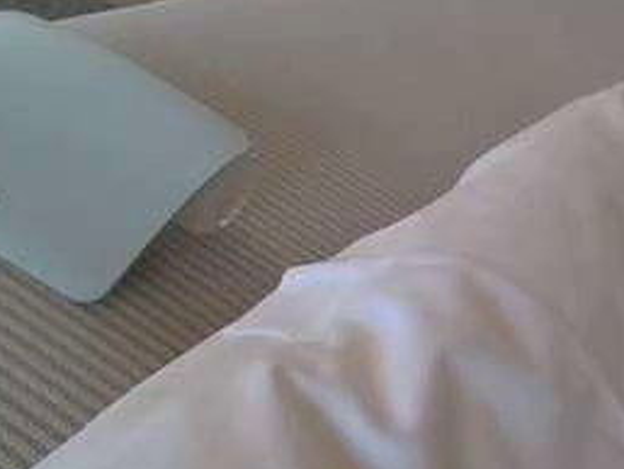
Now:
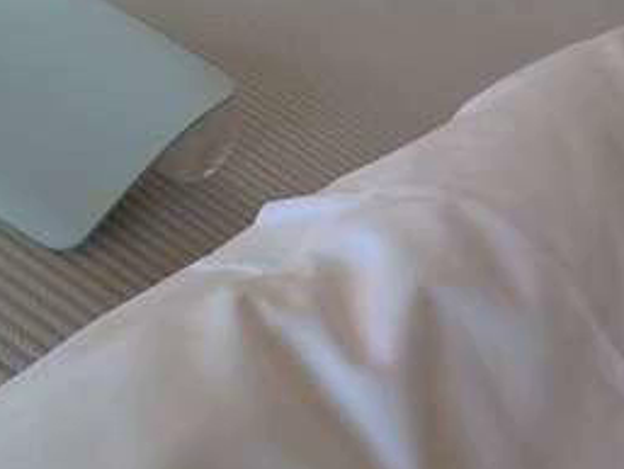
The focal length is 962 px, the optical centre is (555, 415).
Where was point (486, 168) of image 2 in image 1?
[498, 235]
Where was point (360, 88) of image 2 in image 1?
[367, 135]
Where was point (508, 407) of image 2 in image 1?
[522, 464]
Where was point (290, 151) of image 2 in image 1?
[301, 200]
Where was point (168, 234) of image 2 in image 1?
[186, 284]
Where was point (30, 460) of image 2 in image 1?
out of view
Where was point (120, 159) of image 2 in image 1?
[141, 214]
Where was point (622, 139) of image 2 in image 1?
out of view
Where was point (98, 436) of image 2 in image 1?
out of view
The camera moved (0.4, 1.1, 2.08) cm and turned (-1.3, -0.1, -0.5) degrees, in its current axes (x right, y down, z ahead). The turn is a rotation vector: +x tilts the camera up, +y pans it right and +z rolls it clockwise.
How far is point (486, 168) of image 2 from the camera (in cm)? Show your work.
Same point in image 1: (498, 235)
Lens distortion: small
With the camera's turn undone = (498, 235) rotated by (1.3, 0.1, 0.5) degrees = (501, 212)
Parallax in y = 212 - 168 = 44 px
Pixels from centre = 212 - 415 = -203 px
Depth = (focal length · move down - pixels from centre · move ahead) / parallax = (962 · 1.1 - (-203) · 2.08) / 44 = (1058.2 - (-422.24)) / 44 = 1480.44 / 44 = 33.6 cm
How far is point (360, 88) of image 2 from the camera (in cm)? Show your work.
Same point in image 1: (367, 135)
Lens distortion: small
With the camera's turn undone = (367, 135) rotated by (1.3, 0.1, 0.5) degrees = (370, 110)
Parallax in y = 110 - 88 = 22 px
Pixels from centre = 110 - 415 = -305 px
Depth = (focal length · move down - pixels from centre · move ahead) / parallax = (962 · 1.1 - (-305) · 2.08) / 22 = (1058.2 - (-634.4)) / 22 = 1692.6 / 22 = 76.9 cm
